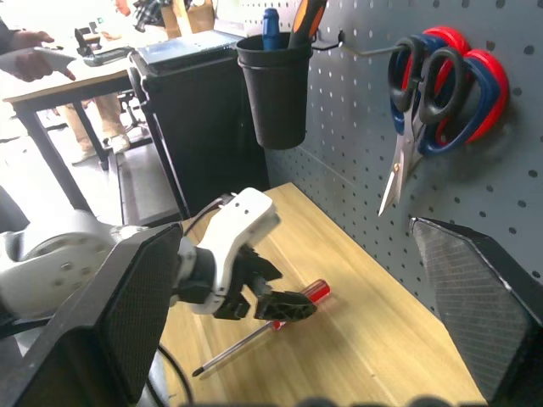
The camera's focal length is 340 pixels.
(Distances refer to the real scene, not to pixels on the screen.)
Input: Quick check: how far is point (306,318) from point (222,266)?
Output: about 0.154 metres
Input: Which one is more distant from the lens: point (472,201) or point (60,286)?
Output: point (472,201)
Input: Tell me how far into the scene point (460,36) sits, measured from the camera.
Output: about 0.232 metres
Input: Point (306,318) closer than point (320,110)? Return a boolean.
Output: true
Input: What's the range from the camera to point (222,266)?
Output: about 0.303 metres
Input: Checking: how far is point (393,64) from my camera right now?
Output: about 0.261 metres
